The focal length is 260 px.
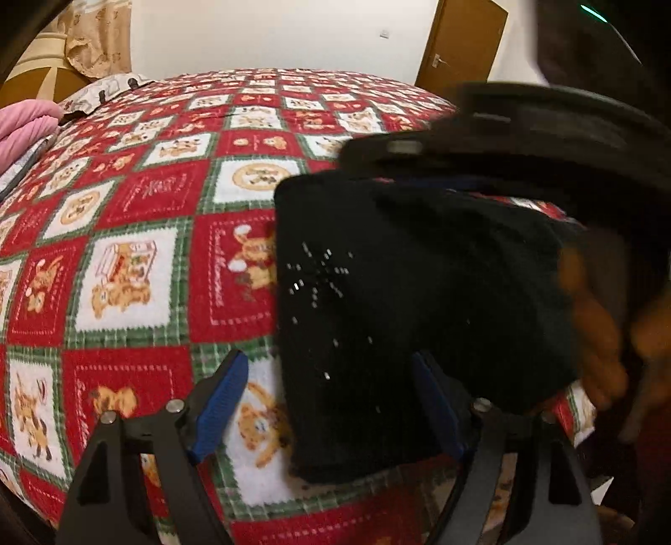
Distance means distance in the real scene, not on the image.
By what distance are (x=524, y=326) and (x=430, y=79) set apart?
109.48 inches

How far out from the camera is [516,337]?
107 mm

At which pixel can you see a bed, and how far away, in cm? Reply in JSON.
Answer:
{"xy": [139, 197], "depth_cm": 16.5}

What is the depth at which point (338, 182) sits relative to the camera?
153 millimetres

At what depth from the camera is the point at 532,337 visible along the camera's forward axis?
106 mm

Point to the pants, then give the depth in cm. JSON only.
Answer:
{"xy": [399, 302], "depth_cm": 11.8}

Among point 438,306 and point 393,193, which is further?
point 393,193

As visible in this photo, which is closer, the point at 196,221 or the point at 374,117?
the point at 196,221

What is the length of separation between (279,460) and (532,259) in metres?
0.19

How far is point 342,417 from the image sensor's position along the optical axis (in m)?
0.09

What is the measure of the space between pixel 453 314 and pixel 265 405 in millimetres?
100

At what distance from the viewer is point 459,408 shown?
69 millimetres

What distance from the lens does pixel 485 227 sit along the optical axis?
5.66 inches

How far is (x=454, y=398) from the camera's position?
0.240 ft

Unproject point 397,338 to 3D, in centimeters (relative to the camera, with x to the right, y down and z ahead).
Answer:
(3.1, 2.3, 10.9)

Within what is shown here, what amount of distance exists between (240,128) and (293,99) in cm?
24.6

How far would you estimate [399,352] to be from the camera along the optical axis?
0.11 metres

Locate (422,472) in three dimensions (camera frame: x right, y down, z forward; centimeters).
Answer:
(4.9, 9.6, 10.0)

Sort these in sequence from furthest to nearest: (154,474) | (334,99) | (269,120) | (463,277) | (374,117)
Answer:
(334,99) → (374,117) → (269,120) → (463,277) → (154,474)
